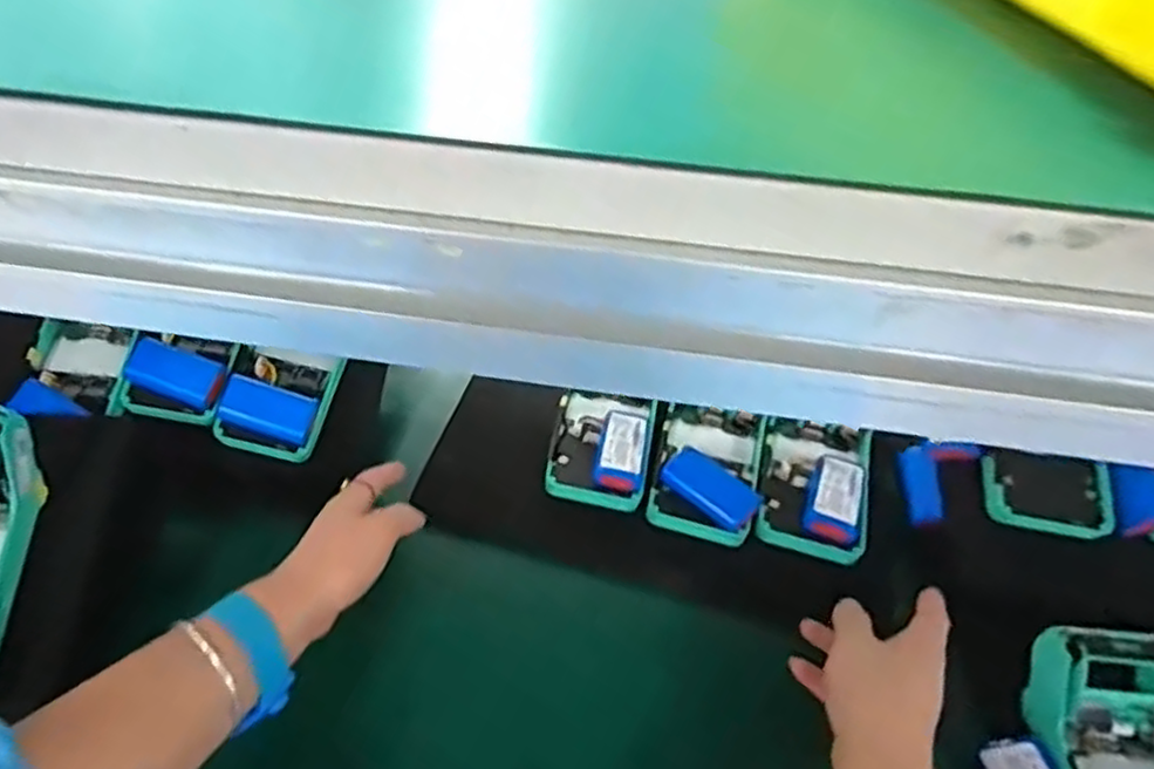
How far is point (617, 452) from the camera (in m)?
0.59
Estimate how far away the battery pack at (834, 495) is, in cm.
57.0
